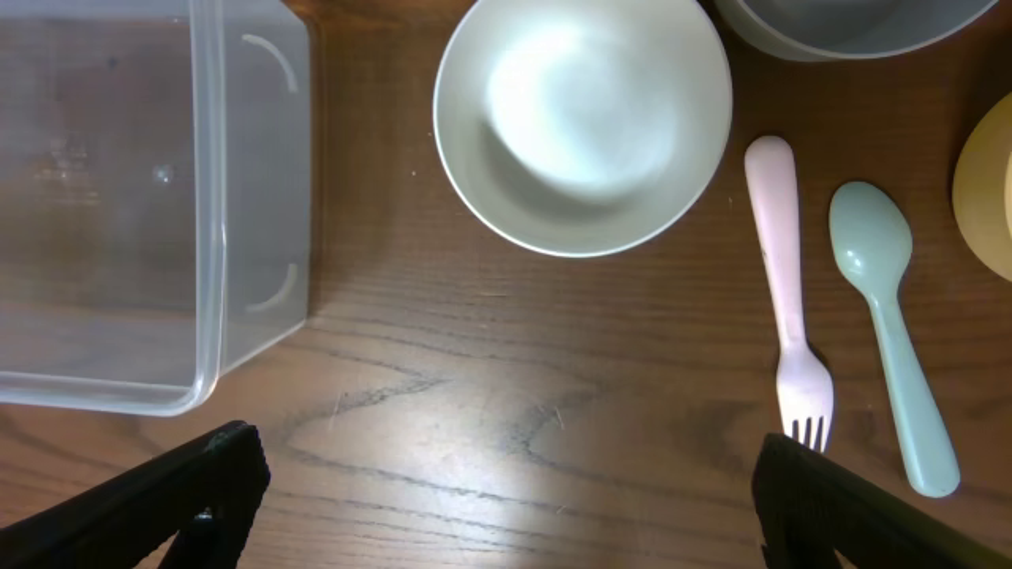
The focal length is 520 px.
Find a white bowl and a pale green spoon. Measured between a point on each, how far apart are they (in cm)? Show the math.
White bowl: pixel (581, 105), depth ~ 24.7 cm
Pale green spoon: pixel (870, 229), depth ~ 23.4 cm
Gap in the image plane ~ 14.5 cm
Depth gap = 24.7 - 23.4 = 1.3 cm
Distance = sqrt(gap in the image plane**2 + depth gap**2) = sqrt(14.5**2 + 1.3**2) = 14.6 cm
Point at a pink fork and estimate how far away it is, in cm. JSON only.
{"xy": [802, 373], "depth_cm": 24.9}
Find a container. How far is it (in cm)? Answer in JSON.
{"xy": [155, 86], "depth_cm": 27.1}
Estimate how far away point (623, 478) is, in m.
0.27
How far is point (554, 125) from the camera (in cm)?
25.0
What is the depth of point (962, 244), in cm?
23.7
